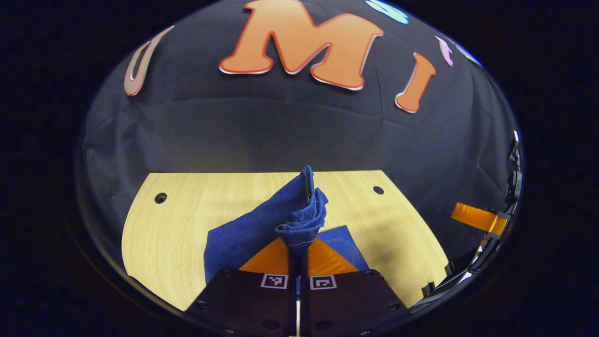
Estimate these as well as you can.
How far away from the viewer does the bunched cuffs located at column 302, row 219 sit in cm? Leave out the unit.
11
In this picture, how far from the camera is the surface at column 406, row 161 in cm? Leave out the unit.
68
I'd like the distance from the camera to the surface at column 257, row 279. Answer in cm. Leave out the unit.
6
